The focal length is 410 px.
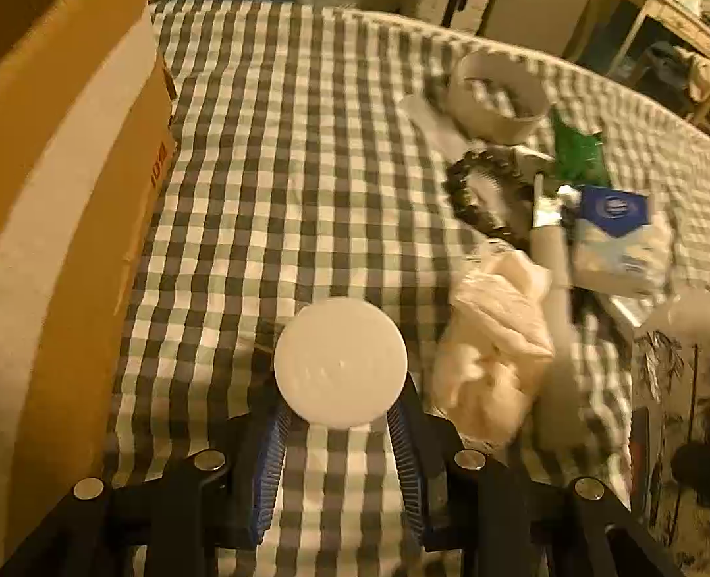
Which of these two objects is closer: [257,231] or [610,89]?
[257,231]

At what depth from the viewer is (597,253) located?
8.03 inches

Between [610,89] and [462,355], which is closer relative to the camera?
[462,355]

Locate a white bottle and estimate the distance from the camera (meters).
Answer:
[341, 371], 0.091 meters

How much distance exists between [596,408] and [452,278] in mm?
118

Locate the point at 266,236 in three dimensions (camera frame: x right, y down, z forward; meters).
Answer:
(-0.049, -0.029, 0.220)

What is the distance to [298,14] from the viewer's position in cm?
28.3

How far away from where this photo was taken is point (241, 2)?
0.953 feet

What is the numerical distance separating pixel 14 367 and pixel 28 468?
32 millimetres

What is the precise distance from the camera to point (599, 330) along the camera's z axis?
0.23 meters

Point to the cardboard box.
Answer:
[8,199]

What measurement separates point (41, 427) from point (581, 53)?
7.458 feet

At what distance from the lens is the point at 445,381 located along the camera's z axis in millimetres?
185

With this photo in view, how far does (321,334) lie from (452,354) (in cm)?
10.9

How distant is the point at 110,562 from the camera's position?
0.164ft

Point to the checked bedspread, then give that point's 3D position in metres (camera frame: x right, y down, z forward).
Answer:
(286,147), at (-0.043, -0.090, 0.246)

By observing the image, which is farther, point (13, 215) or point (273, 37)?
point (273, 37)

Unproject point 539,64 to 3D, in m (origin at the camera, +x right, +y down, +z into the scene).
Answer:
(0.173, -0.204, 0.305)

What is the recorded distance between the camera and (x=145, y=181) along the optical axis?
0.17 metres

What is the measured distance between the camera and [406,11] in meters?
1.41
